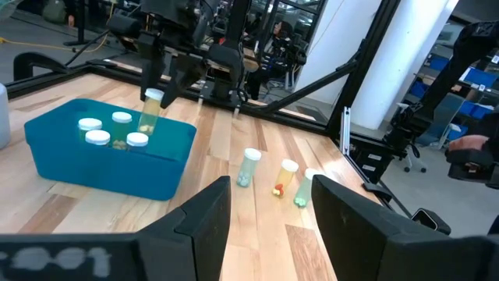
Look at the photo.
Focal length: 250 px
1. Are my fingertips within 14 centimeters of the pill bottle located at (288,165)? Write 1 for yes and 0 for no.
0
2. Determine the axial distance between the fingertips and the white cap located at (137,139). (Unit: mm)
The white cap located at (137,139) lies ahead of the gripper tips, along the gripper axis, by 220 millimeters.
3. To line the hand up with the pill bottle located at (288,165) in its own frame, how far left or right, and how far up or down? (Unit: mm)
To line the gripper up with the pill bottle located at (288,165) in its own frame, it should move 50 millimeters right and 118 millimeters down.
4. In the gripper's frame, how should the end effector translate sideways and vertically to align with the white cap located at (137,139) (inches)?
The sideways and vertical offset from the gripper's axis to the white cap located at (137,139) is 6.4 inches left and 2.1 inches down.
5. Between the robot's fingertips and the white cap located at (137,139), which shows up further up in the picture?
In the picture, the white cap located at (137,139) appears further up.
